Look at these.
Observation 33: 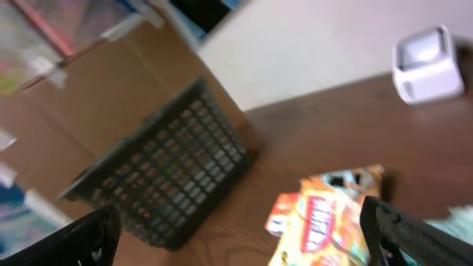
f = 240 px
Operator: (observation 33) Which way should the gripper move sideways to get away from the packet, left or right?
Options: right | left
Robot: left
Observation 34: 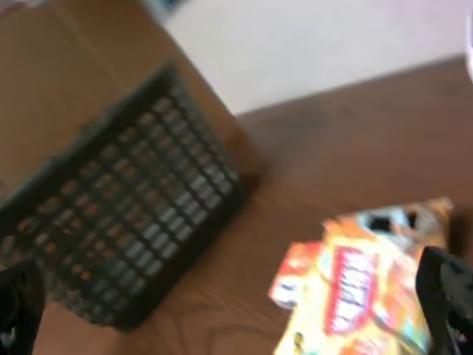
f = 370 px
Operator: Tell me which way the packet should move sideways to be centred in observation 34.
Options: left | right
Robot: left
